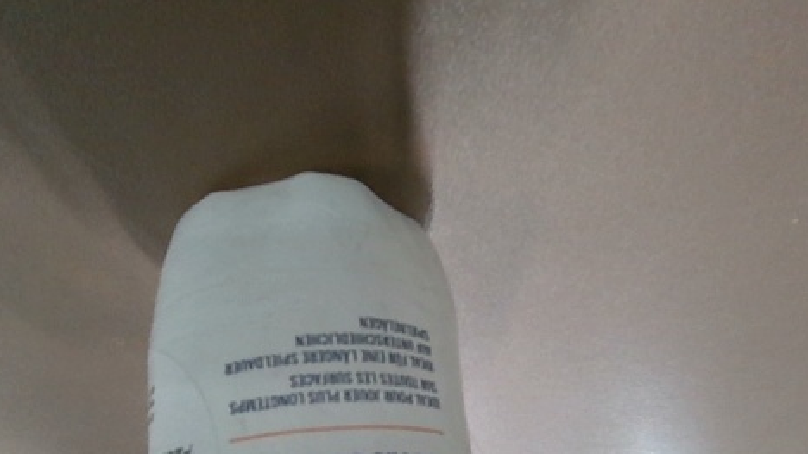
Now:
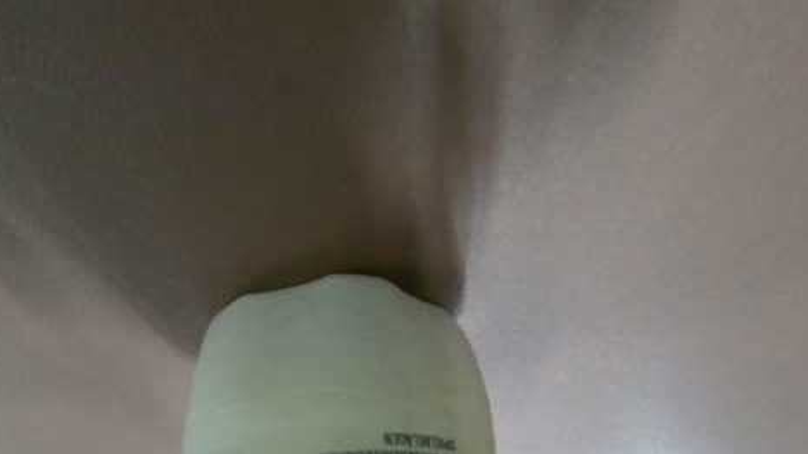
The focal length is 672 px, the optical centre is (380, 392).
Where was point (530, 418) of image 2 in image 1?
[496, 345]
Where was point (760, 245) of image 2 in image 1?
[718, 148]
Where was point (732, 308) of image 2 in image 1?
[694, 221]
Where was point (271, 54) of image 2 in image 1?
out of view
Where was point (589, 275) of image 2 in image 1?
[545, 178]
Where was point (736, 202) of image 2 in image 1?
[691, 95]
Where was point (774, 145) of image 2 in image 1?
[727, 27]
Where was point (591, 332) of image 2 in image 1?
[551, 245]
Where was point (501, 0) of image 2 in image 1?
out of view
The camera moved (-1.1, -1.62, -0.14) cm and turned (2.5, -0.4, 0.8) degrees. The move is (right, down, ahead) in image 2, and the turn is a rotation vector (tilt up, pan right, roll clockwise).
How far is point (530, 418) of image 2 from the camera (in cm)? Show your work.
In image 1: (496, 345)
Lens distortion: small
With the camera's turn undone = (496, 345) rotated by (-2.5, 0.4, -0.8) degrees = (500, 373)
Disparity in y = 373 - 418 = -45 px
Pixels from centre = 373 - 392 = -19 px
Depth = (focal length * move down - pixels from centre * move ahead) / disparity = (672 * (-1.62) - (-19) * (-0.14)) / (-45) = (-1088.64 - 2.66) / (-45) = -1091.3 / (-45) = 24.3 cm
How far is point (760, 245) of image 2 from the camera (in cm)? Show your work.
In image 1: (718, 148)
Lens distortion: small
With the camera's turn undone = (718, 148) rotated by (-2.5, 0.4, -0.8) degrees = (716, 175)
Disparity in y = 175 - 245 = -70 px
Pixels from centre = 175 - 392 = -217 px
Depth = (focal length * move down - pixels from centre * move ahead) / disparity = (672 * (-1.62) - (-217) * (-0.14)) / (-70) = (-1088.64 - 30.38) / (-70) = -1119.02 / (-70) = 16.0 cm
